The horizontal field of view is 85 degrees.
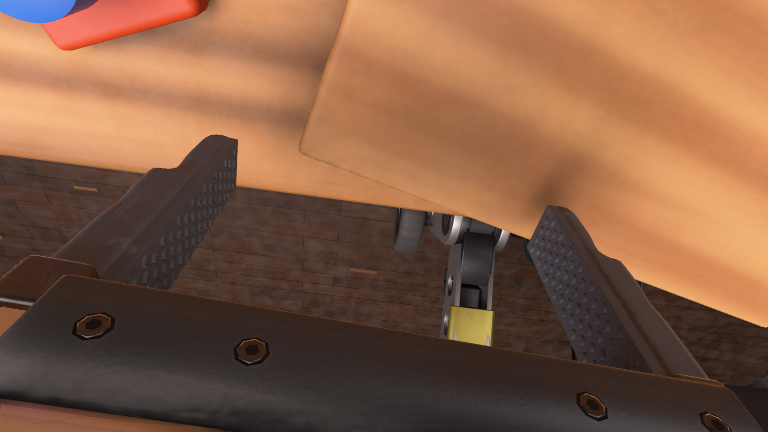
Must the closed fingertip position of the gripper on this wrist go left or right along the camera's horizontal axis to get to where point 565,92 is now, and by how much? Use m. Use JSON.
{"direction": "right", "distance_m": 0.058}

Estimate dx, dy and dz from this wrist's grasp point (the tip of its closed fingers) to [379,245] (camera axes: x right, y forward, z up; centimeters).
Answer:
(-1.7, 112.5, -9.7)

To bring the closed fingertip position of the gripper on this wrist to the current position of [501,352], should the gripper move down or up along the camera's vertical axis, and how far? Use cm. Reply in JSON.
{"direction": "down", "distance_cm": 2.9}

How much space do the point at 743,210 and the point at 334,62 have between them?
17.1 cm

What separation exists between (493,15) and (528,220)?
0.084 metres

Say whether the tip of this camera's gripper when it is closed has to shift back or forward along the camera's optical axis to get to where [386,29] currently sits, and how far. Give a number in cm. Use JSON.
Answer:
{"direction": "back", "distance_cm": 2.1}

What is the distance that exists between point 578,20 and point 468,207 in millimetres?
76

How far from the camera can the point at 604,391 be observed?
0.216ft

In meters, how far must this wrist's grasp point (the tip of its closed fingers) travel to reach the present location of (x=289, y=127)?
0.065

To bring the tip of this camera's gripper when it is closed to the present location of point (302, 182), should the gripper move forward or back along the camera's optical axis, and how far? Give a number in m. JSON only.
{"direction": "forward", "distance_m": 0.052}

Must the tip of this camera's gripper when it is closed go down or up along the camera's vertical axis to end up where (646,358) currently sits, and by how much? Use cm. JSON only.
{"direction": "down", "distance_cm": 3.9}

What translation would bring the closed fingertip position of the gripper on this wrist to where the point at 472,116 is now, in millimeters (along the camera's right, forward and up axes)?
(28, -4, 28)

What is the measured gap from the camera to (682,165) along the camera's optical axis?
157mm

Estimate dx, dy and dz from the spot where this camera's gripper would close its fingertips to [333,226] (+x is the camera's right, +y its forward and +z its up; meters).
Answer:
(-0.152, 1.085, -0.038)

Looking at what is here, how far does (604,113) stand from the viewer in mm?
146

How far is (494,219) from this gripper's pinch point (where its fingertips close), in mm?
50

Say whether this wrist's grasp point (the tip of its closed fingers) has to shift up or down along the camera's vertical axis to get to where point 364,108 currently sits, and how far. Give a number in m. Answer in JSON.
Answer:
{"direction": "up", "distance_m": 0.031}

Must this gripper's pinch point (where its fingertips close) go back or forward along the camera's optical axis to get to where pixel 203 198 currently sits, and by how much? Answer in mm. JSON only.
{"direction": "back", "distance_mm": 34}

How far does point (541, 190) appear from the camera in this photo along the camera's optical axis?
0.546 ft

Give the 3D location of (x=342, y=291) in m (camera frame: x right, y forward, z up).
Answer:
(-0.140, 1.412, -0.254)
